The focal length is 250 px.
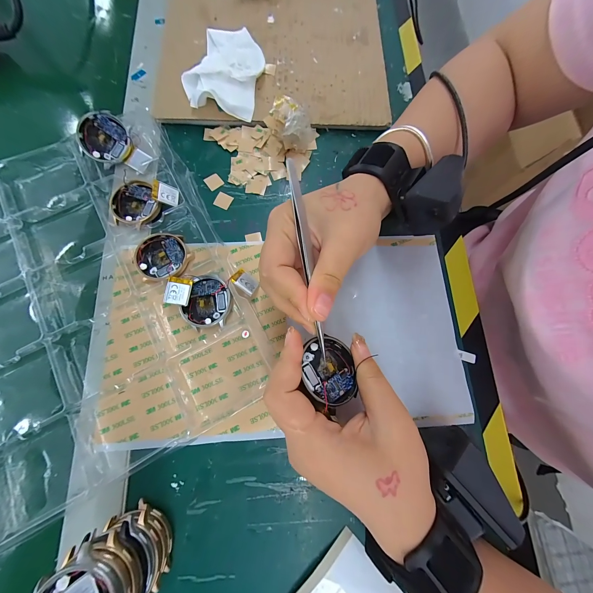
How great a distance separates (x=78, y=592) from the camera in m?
0.124

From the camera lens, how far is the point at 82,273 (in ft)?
0.737

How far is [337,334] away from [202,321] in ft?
0.377

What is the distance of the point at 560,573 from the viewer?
76.6 centimetres

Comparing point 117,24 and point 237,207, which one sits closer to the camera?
point 237,207

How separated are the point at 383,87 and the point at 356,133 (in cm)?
6.6

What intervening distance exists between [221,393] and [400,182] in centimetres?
21.8

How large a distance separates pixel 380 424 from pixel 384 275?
0.439ft

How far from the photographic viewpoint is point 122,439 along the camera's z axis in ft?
0.631

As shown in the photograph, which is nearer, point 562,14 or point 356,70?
point 562,14

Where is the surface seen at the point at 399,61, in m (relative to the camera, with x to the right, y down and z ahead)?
(0.125, -0.284, 0.303)

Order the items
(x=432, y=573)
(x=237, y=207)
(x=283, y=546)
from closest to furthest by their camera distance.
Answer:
1. (x=432, y=573)
2. (x=283, y=546)
3. (x=237, y=207)

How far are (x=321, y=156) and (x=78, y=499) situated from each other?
359 mm

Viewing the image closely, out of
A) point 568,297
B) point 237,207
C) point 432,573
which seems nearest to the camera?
point 432,573

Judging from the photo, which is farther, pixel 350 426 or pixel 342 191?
pixel 342 191

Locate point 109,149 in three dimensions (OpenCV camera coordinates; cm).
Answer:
(-18.4, -14.5, 24.7)

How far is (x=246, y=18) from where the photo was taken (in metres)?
0.292

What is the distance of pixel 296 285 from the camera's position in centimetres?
15.6

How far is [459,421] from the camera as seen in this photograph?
205 millimetres

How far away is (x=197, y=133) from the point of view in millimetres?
268

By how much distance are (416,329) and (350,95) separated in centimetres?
25.9

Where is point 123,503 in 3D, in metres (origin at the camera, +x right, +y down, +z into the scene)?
(-0.126, 0.151, 0.183)

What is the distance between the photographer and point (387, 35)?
313 mm
